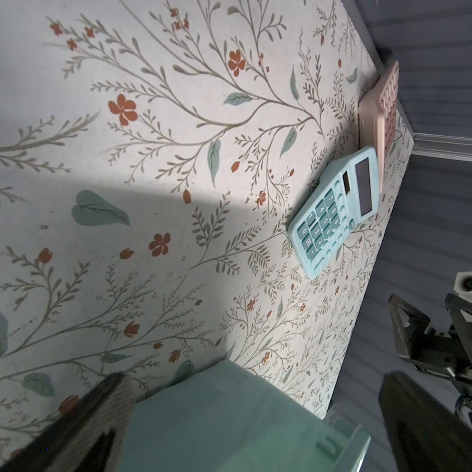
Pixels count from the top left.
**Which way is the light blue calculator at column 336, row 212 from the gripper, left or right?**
right

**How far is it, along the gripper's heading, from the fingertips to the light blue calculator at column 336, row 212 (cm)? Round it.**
around 25 cm

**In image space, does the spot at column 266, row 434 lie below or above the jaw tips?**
below

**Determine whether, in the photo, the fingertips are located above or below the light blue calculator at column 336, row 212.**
below

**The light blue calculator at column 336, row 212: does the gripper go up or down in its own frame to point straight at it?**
down

